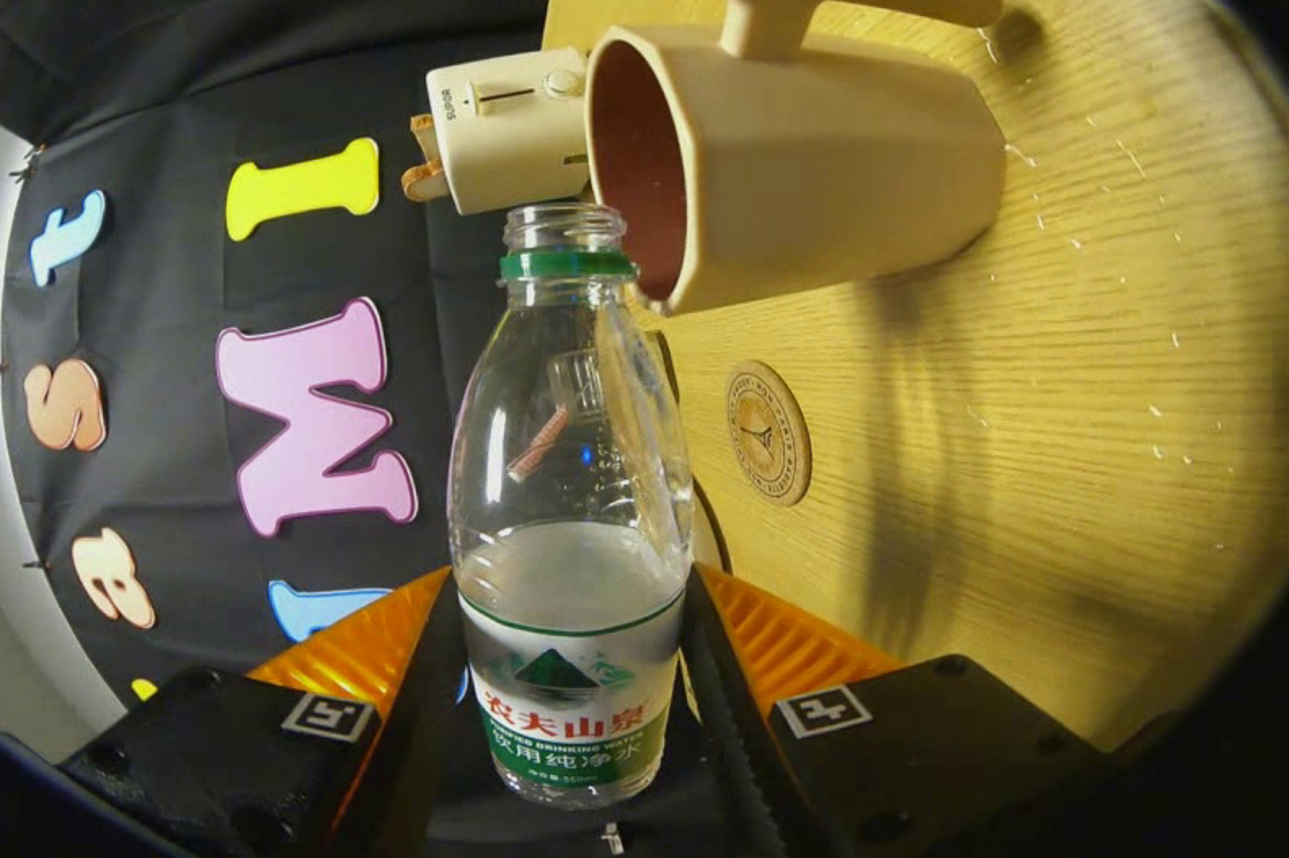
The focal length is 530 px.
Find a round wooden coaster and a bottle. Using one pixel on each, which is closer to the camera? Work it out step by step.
Round wooden coaster: pixel (767, 426), depth ≈ 31.3 cm
Bottle: pixel (571, 470), depth ≈ 10.8 cm
Depths: 10.8 < 31.3
Closer to the camera: bottle
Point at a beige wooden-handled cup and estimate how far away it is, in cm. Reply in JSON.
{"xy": [797, 160], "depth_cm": 9.8}
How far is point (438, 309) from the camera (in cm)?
71.9
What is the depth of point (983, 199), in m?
0.12
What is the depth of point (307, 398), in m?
0.69
